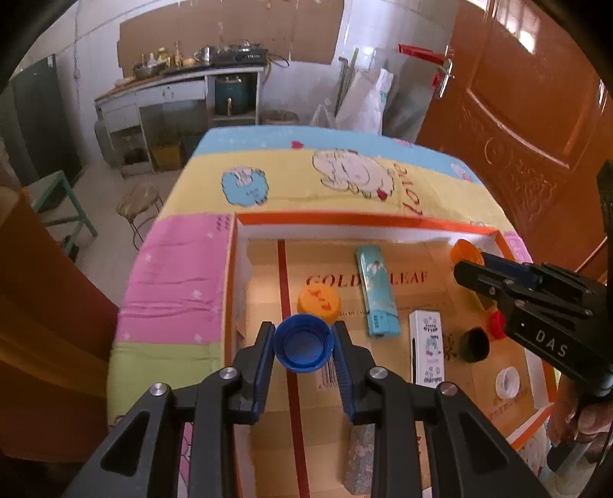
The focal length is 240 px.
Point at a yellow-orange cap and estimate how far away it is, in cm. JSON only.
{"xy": [318, 300], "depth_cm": 15.5}
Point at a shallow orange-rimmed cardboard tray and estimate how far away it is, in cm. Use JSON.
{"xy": [294, 453], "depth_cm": 10.9}
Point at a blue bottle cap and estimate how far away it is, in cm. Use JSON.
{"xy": [303, 341], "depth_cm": 11.3}
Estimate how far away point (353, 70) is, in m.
1.30
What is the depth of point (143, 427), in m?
0.05
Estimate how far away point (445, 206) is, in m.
0.27
